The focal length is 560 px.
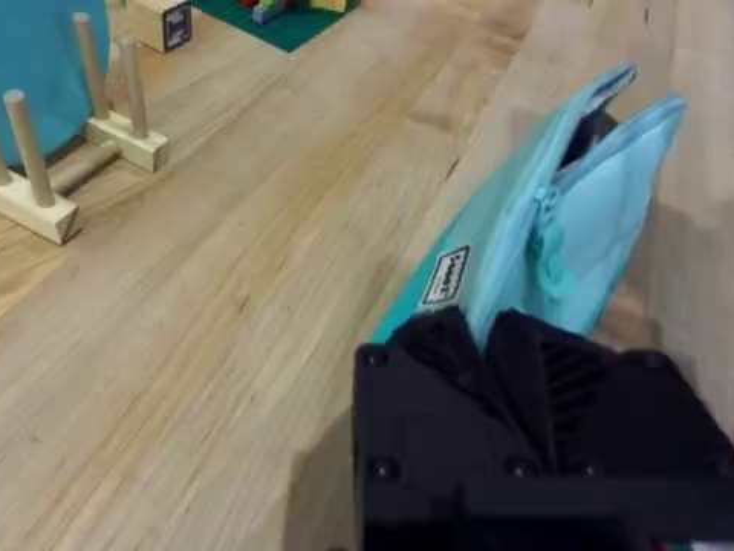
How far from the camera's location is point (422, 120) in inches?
15.53

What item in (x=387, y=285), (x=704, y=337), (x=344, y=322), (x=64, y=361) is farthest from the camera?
(x=704, y=337)

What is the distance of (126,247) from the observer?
0.27 metres

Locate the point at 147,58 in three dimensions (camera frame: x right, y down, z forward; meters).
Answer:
(-0.147, -0.145, 0.369)

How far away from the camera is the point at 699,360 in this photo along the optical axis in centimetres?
30.7

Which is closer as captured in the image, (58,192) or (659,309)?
(58,192)

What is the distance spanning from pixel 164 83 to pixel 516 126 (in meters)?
0.25

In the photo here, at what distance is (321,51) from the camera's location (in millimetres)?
424

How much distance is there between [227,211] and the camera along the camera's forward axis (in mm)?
298

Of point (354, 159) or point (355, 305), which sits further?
point (354, 159)

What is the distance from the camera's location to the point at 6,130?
0.841 feet

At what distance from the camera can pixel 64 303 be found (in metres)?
0.24

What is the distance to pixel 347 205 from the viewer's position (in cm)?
32.2

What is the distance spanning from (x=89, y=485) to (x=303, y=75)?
0.30 metres

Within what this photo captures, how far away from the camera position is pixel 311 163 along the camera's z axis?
338 millimetres

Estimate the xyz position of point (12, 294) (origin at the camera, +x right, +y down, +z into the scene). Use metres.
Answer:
(-0.156, 0.008, 0.239)

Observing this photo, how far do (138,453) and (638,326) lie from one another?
0.26 metres

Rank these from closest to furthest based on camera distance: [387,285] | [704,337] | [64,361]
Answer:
[64,361]
[387,285]
[704,337]

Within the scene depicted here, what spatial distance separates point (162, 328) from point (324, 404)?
0.08m

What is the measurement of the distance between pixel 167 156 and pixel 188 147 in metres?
0.02

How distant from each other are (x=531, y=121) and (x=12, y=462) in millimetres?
386

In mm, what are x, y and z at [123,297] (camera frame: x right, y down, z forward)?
(-111, 10, 250)
